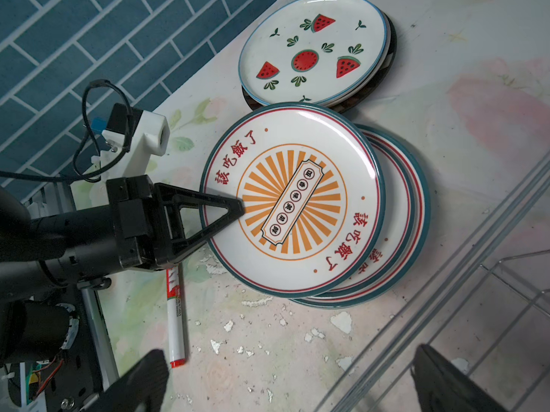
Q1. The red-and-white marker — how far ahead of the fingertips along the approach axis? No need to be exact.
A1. Roughly 5 in ahead of the tips.

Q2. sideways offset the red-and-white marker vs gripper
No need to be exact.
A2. For the red-and-white marker: 5 in to the left.

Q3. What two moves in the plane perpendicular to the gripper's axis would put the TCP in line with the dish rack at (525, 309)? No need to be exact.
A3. It's 8 in to the right and 3 in down.

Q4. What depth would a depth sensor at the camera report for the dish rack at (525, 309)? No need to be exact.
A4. The camera is 8 in from the dish rack.

